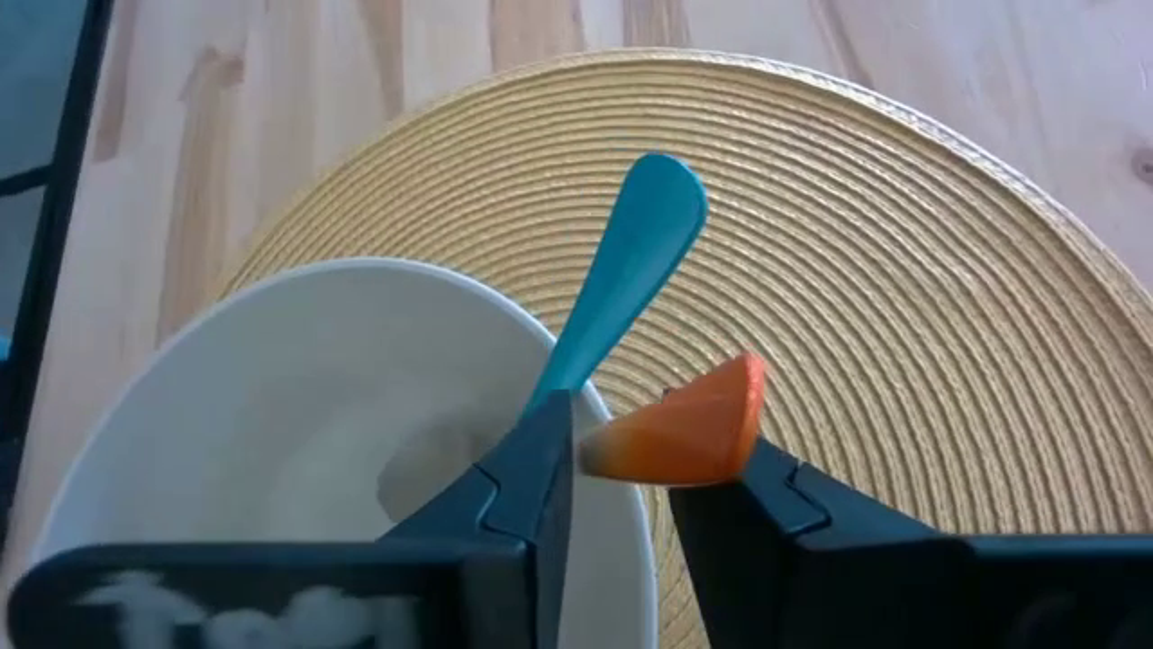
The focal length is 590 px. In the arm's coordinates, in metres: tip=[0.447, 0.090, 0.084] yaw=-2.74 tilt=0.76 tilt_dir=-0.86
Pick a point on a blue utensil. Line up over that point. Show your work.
Blue utensil: at (620, 271)
Going straight down, the gripper lands at: (630, 420)
Gap right in the image ≈ -0.001 m
Gap up in the image ≈ 0.029 m
Image right, in the arm's axes = (cos(yaw), sin(yaw)) = (cos(-2.74), sin(-2.74)) = (-0.920, -0.391)
Image up, in the arm's axes = (-sin(yaw), cos(yaw)) = (0.391, -0.920)
Move = gap right × image right + gap up × image up = -0.001 × (-0.920, -0.391) + 0.029 × (0.391, -0.920) = (0.012, -0.026) m
Target = tip + move = (0.447, 0.090) + (0.012, -0.026) = (0.459, 0.064) m
Distance to move = √(0.012² + (-0.026)²) = 0.029 m
Already lined up (within 0.02 m)? 0.029 ≥ 0.02, so no
